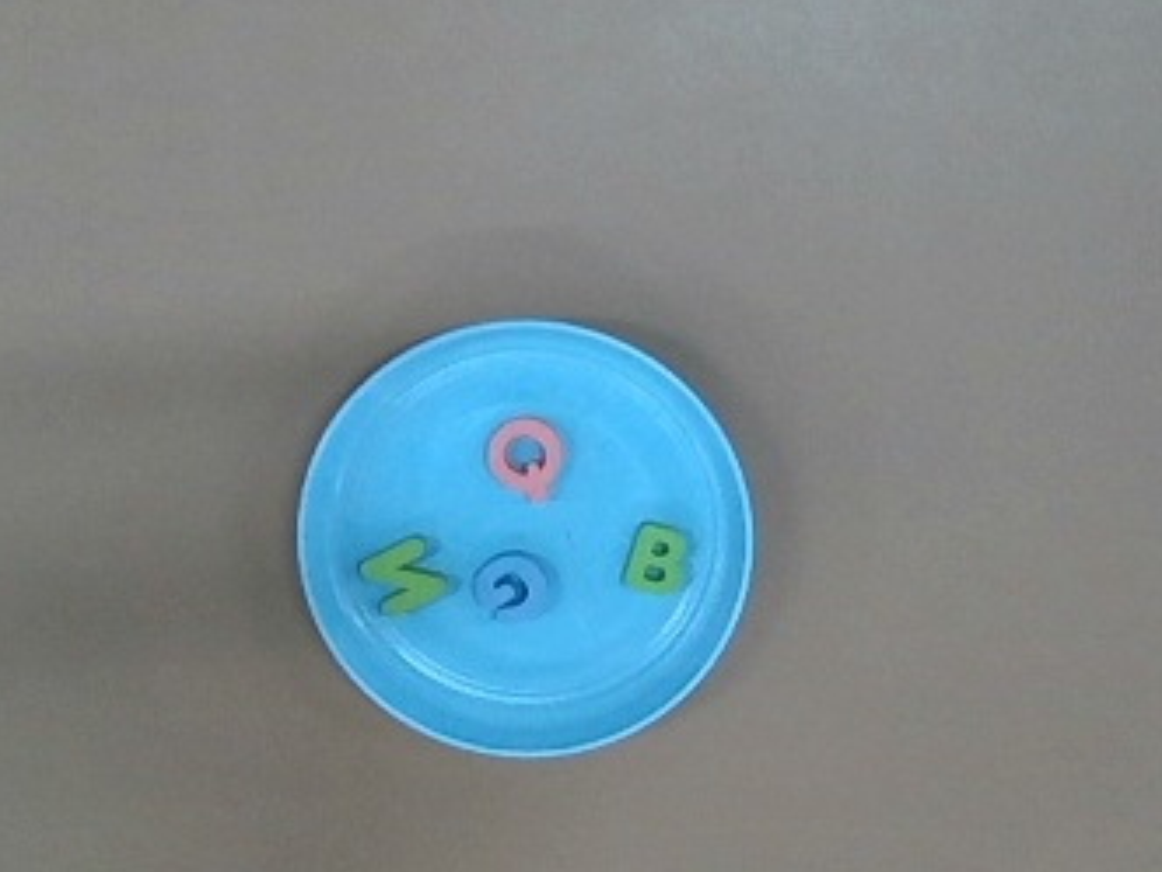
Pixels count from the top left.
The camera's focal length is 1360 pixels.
- Would a 100 millimetres slot accommodate the blue plate seen at [523, 534] widthwise? (Y/N)
- N
- Estimate how far from the lens the blue plate seen at [523, 534] is. Tell me briefly.
- Its depth is about 609 millimetres.
